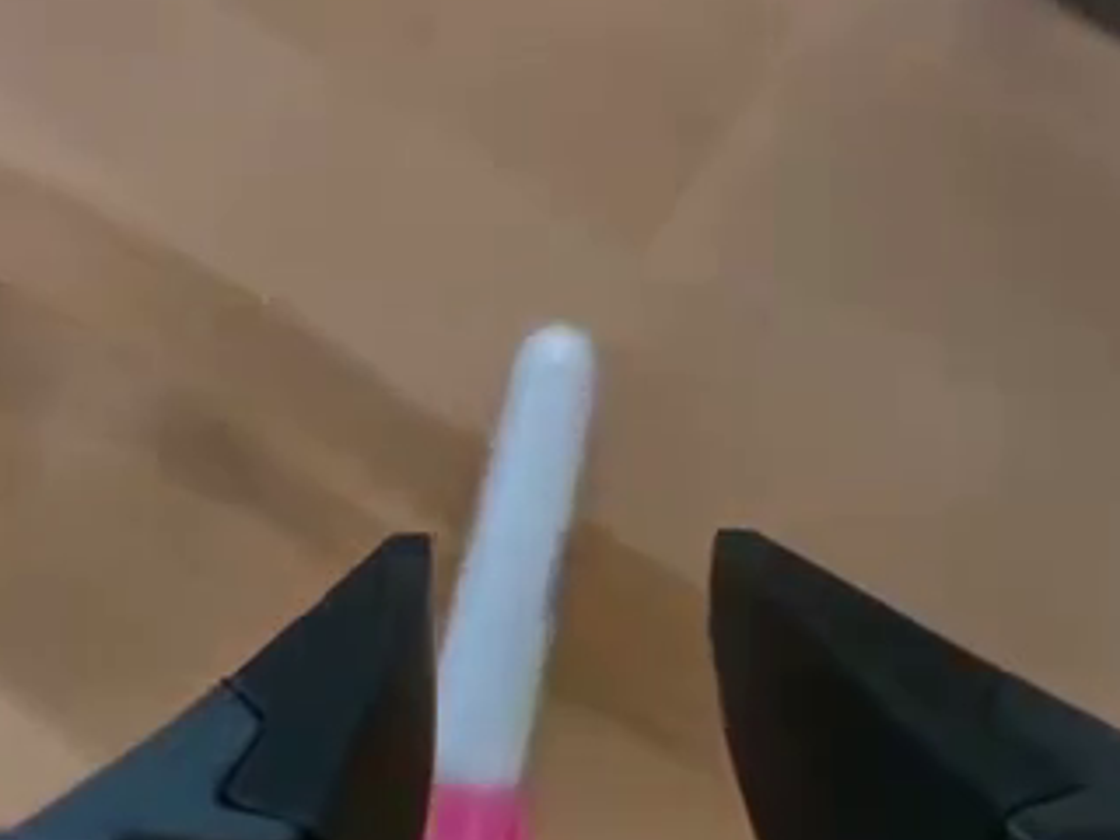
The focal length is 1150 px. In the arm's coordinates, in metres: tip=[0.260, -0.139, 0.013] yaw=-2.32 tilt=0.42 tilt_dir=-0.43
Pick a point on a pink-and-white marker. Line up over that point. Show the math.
Pink-and-white marker: at (512, 582)
Where the gripper would land: (607, 565)
Offset right in the picture ~ -0.011 m
Offset up in the picture ~ -0.002 m
Picture right, in the arm's axes = (cos(yaw), sin(yaw)) = (cos(-2.32), sin(-2.32)) = (-0.681, -0.732)
Picture up, in the arm's axes = (-sin(yaw), cos(yaw)) = (0.732, -0.681)
Move = offset right * picture right + offset up * picture up = -0.011 * (-0.681, -0.732) + (-0.002) * (0.732, -0.681) = (0.006, 0.009) m
Goal = tip + move = (0.260, -0.139) + (0.006, 0.009) = (0.266, -0.130) m
Length of the move = sqrt(0.006**2 + 0.009**2) = 0.011 m
Lined up before the move (within 0.02 m)? 0.011 < 0.02, so yes
